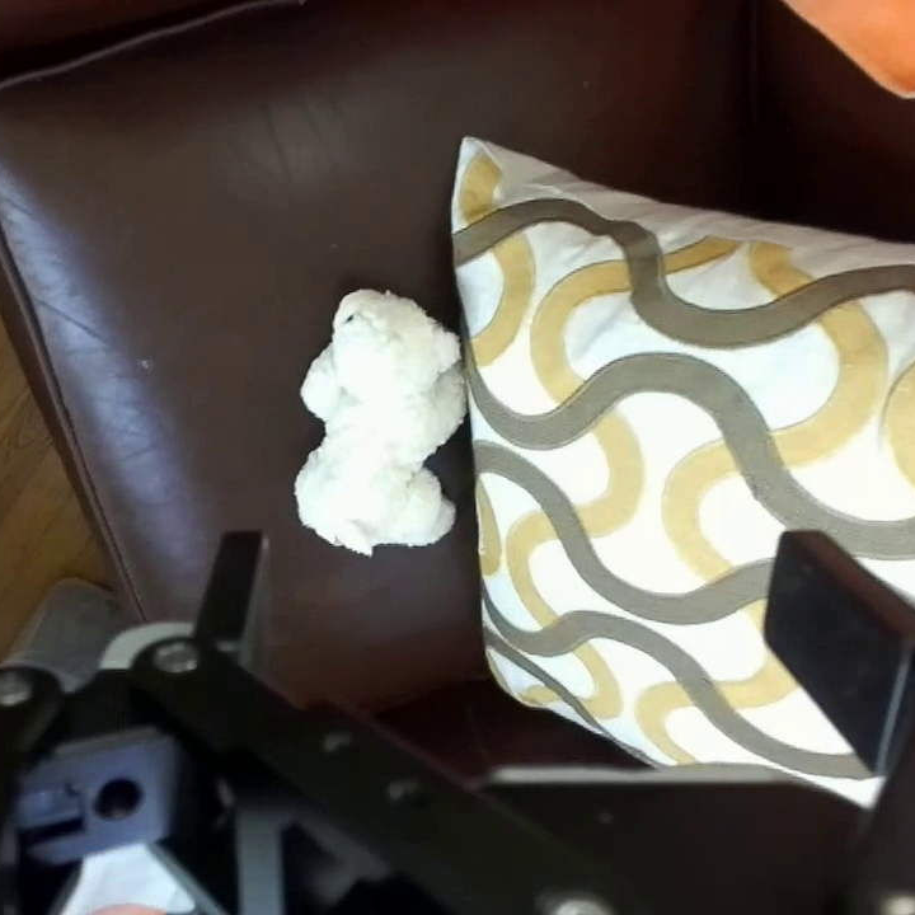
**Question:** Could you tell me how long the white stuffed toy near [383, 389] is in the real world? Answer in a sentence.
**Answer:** It measures roughly 16.2 cm.

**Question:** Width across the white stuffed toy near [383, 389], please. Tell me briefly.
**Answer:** Approximately 8.8 cm.

